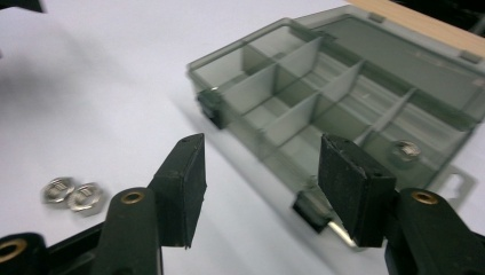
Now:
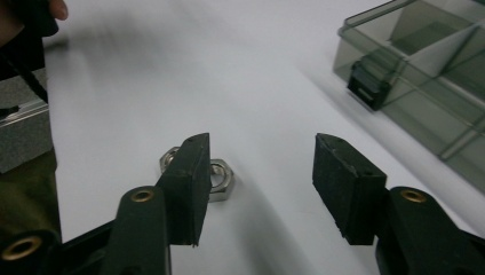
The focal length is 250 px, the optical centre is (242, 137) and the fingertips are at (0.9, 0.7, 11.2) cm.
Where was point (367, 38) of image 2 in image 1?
[202, 78]
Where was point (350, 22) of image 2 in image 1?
[194, 65]
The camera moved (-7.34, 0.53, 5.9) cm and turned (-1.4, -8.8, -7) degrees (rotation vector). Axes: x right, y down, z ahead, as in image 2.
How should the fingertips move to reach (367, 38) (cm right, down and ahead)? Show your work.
Same point in image 1: (202, 78)
Lens distortion: small
With the camera's turn undone = (202, 78) rotated by (1.4, 8.8, 7) degrees = (248, 70)
Disparity in x = 248 − 367 = -119 px
Pixels from centre = 248 − 242 = 6 px
Depth = (focal length × move right − pixels from centre × move ahead) ÷ disparity = (250 × (-7.34) − 6 × 5.9) ÷ (-119) = (-1835 − 35.4) ÷ (-119) = -1870.4 ÷ (-119) = 15.7 cm
Right of the camera = (x − centre x) × depth ÷ focal length = (367 − 242) × 15.7 ÷ 250 = 7.8 cm
Down from the camera = (y − centre y) × depth ÷ focal length = (38 − 137) × 15.7 ÷ 250 = -6.2 cm
Offset = (right, down, depth) − fingertips = (7.8, -6.2, 15.7) − (0.9, 0.7, 11.2) = (6.9, -6.9, 4.5) cm
Would the fingertips close on that exact spot? no
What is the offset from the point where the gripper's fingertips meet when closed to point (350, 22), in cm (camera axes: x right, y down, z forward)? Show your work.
Same point in image 1: (194, 65)
Lens distortion: small
With the camera's turn undone = (194, 65) rotated by (1.4, 8.8, 7) degrees = (242, 56)
Disparity in x = 242 − 350 = -108 px
Pixels from centre = 242 − 242 = 0 px
Depth = (focal length × move right − pixels from centre × move ahead) ÷ disparity = (250 × (-7.34) − 0 × 5.9) ÷ (-108) = (-1835 − 0) ÷ (-108) = -1835 ÷ (-108) = 17.0 cm
Right of the camera ≈ 7.5 cm
Down from the camera ≈ -7.9 cm
Offset = (right, down, depth) − fingertips = (7.5, -7.9, 17.0) − (0.9, 0.7, 11.2) = (6.6, -8.6, 5.8) cm
Would the fingertips close on that exact spot? no
